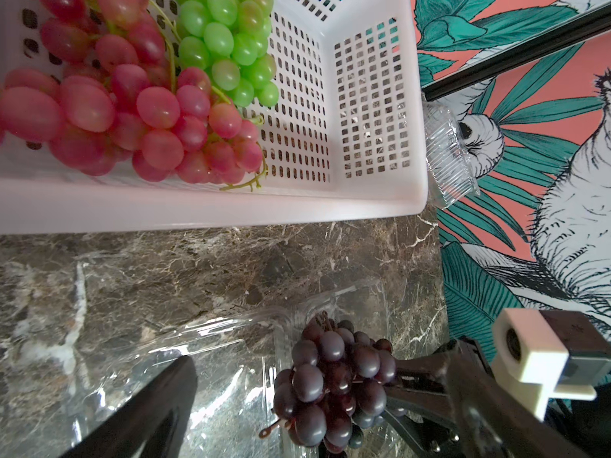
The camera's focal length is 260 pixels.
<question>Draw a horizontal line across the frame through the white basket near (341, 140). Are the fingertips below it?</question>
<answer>Yes.</answer>
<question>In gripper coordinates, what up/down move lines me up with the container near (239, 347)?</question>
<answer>101 mm down.</answer>
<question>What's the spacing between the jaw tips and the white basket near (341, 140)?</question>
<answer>276 mm.</answer>
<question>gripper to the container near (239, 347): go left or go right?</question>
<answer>Left.</answer>
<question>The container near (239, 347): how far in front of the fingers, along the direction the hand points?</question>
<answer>89 mm.</answer>
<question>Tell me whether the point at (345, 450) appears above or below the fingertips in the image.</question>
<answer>Below.</answer>
